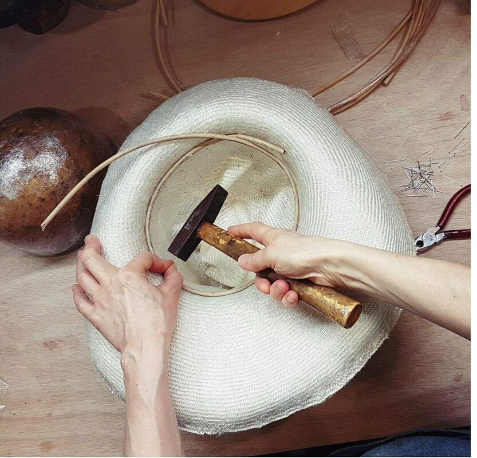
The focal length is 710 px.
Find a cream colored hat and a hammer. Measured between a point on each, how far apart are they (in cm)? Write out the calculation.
Cream colored hat: at (218, 298), depth ~ 84.8 cm
Hammer: at (240, 246), depth ~ 81.6 cm
Gap across the image ~ 6.8 cm
Depth gap = 84.8 - 81.6 = 3.2 cm
Distance = sqrt(gap across the image**2 + depth gap**2) = sqrt(6.8**2 + 3.2**2) = 7.5 cm
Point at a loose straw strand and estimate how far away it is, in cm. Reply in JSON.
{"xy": [149, 143], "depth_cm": 83.4}
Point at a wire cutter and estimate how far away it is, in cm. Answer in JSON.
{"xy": [436, 230], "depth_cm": 95.1}
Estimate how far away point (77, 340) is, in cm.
102.5
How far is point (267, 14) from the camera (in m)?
1.051
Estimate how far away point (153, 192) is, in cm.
86.8
